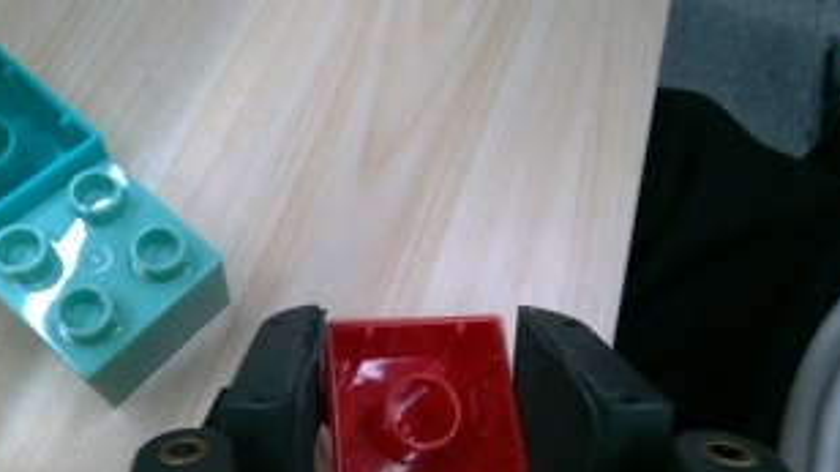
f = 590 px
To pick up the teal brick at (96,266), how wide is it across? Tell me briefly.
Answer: I'd put it at 3.5 centimeters.
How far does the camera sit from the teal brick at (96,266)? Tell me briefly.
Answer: Roughly 10.4 centimeters.
